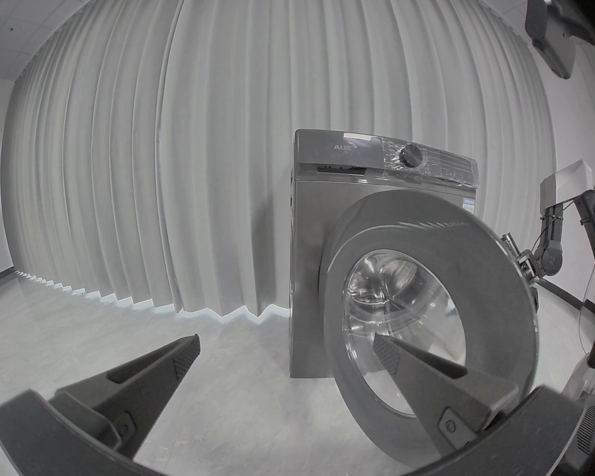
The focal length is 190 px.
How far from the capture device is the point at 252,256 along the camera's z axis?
87.9 centimetres

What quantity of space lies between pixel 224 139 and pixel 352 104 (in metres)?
0.670

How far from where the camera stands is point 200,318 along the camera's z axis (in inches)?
36.93

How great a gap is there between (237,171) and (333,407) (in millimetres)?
1022

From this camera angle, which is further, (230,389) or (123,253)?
(123,253)

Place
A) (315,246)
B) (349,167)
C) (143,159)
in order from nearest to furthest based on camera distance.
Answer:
(349,167) → (315,246) → (143,159)

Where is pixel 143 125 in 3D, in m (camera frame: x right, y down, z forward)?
(-0.779, -0.595, 0.685)

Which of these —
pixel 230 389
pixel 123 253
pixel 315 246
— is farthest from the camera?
pixel 123 253

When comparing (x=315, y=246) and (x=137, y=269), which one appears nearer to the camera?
(x=315, y=246)

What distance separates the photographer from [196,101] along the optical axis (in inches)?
27.15

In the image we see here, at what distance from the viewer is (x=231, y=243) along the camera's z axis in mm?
897

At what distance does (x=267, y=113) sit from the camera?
80.7 centimetres

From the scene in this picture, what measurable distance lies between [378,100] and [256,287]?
1137 mm

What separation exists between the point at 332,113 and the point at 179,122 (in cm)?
73.8

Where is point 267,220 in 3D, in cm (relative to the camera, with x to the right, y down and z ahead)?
(-14.9, -8.5, 91.5)

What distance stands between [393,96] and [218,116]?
0.876m

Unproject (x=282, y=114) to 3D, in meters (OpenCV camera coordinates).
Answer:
(-0.060, -0.584, 0.787)

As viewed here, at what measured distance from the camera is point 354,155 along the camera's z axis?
41.8cm

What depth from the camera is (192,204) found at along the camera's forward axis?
0.841 metres

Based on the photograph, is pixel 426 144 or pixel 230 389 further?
pixel 426 144

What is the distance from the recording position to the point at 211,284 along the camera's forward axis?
36.05 inches

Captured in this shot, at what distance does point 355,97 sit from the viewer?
819mm

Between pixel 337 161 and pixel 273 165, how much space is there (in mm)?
529
